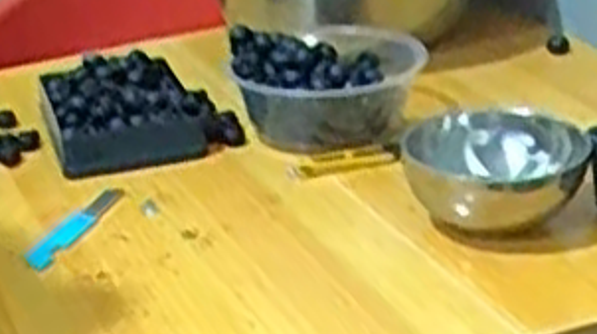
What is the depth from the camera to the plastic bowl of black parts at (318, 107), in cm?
96.2
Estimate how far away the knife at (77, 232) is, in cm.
86.7
